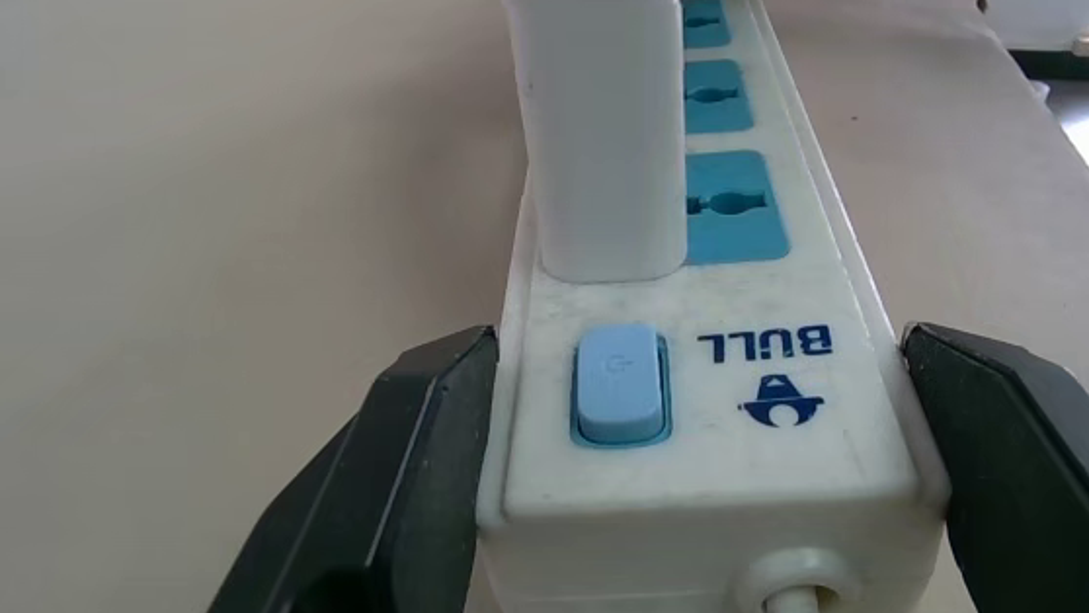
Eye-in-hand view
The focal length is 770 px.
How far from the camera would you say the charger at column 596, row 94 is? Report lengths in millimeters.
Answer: 102 millimeters
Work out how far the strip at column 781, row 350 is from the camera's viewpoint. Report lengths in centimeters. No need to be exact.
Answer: 11 centimeters
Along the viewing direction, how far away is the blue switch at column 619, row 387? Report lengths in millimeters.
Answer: 100 millimeters
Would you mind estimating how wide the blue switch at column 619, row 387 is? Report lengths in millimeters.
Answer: 12 millimeters
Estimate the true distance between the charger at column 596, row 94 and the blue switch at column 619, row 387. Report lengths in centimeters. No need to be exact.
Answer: 4 centimeters
